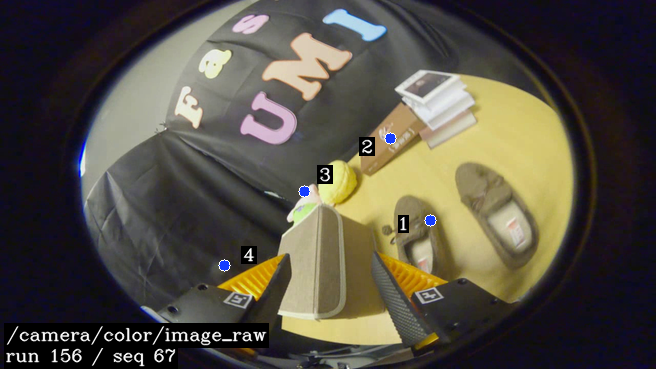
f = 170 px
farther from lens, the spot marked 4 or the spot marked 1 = the spot marked 4
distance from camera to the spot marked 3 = 1194 millimetres
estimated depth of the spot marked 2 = 477 millimetres
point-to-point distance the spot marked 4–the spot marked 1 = 973 millimetres
